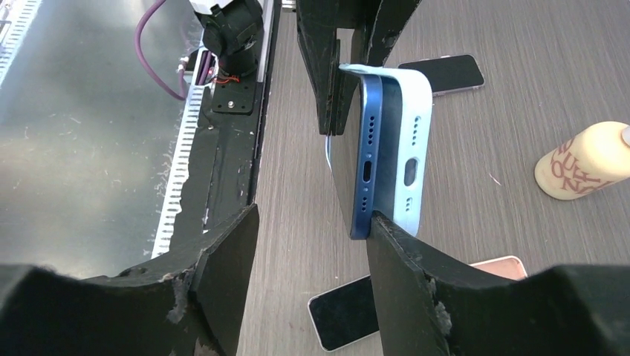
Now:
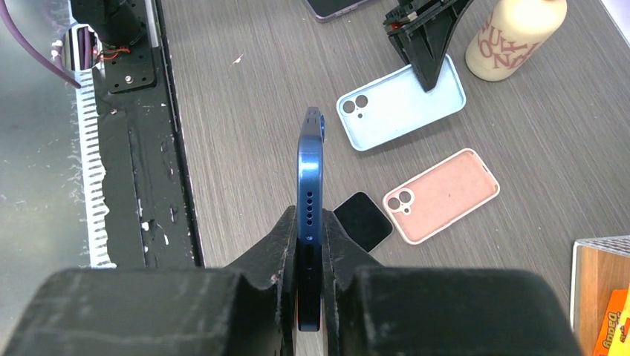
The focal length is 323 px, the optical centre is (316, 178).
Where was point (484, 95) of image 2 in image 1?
[545, 209]
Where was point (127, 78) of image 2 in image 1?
[230, 102]
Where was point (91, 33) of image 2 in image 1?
[212, 57]
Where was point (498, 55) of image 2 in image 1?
[568, 179]
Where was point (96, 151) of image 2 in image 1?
[186, 156]
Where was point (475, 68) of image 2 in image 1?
[541, 181]
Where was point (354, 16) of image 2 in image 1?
[439, 101]
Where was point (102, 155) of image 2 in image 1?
[190, 161]
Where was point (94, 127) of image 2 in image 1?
[191, 135]
